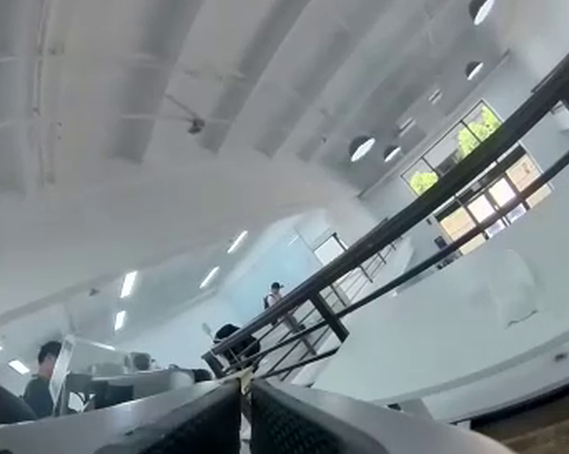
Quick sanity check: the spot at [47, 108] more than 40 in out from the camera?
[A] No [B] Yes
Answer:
[B]
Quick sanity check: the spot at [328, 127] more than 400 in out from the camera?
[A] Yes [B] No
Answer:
[B]
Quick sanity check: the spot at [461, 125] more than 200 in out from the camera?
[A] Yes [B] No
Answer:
[A]
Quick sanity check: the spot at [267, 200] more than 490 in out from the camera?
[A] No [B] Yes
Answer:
[A]
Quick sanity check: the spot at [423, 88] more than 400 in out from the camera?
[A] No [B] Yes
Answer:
[A]
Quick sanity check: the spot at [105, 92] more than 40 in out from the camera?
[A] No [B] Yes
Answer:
[B]
